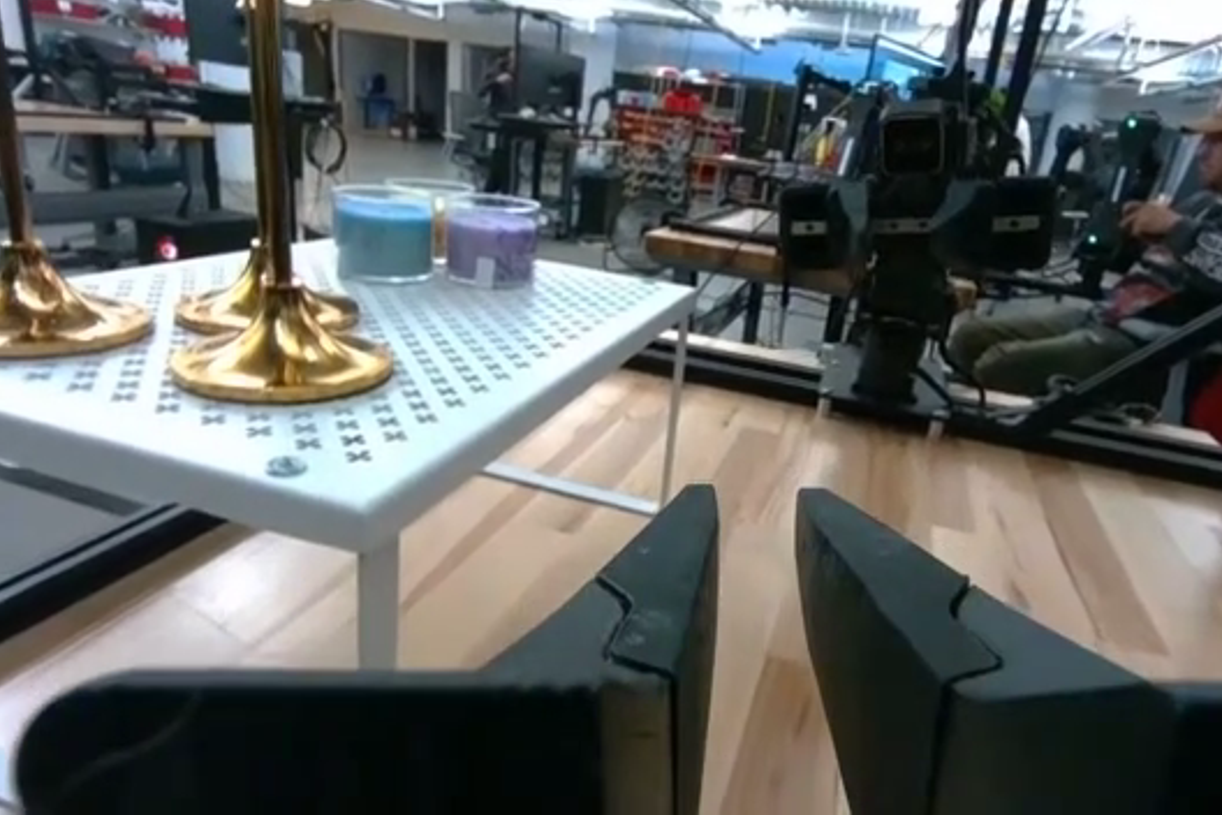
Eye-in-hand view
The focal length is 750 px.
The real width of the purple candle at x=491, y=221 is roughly 49 millimetres.
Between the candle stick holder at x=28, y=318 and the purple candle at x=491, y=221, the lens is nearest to the candle stick holder.
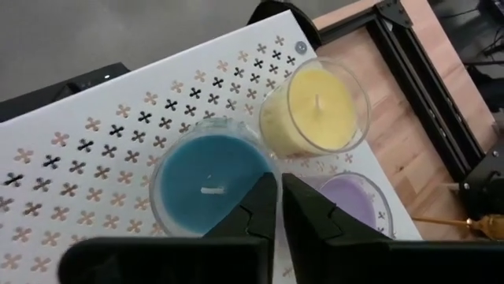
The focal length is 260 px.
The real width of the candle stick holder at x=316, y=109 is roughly 60 millimetres.
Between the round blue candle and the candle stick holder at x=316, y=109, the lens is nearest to the round blue candle.
